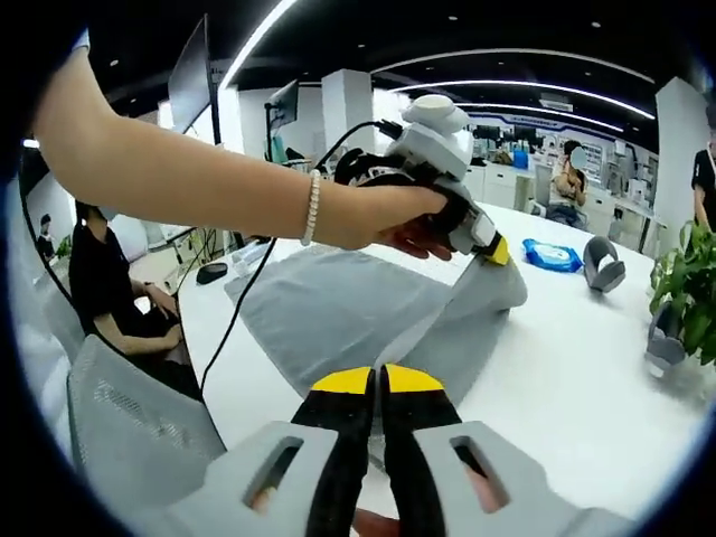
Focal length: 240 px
point [490, 141] further than 2000 mm from cam
(Y/N) Y.
What's the distance to point [407, 278] from the camera position? 503 mm.
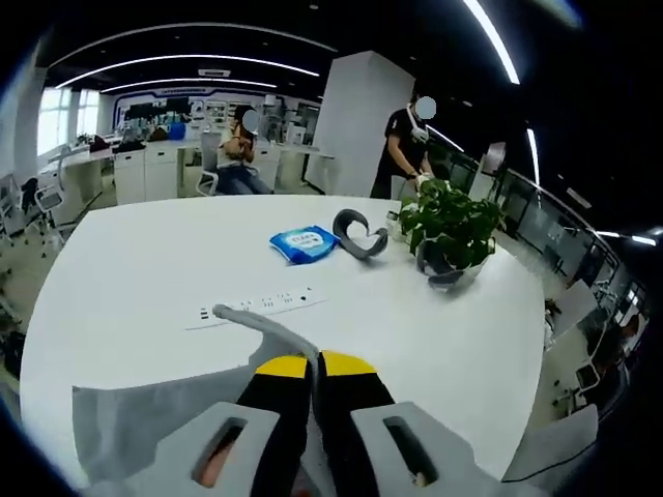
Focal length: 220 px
point [341, 335] further than 220 mm from cam
(Y/N) Y.
What's the distance to point [214, 303] from the camera position? 372 mm.
